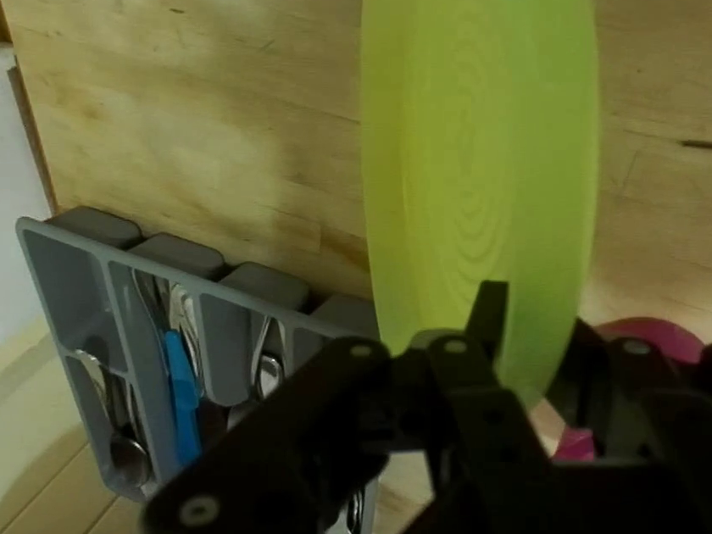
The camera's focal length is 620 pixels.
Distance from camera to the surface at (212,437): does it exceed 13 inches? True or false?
True

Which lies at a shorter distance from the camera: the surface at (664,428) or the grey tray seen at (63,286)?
The surface at (664,428)

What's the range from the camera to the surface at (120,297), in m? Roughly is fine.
0.41 metres

